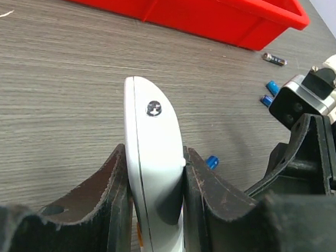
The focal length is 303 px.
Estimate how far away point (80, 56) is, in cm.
26.5
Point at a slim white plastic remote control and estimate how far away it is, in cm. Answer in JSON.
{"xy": [153, 187], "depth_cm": 10.1}
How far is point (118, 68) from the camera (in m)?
0.28
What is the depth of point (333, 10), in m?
0.71
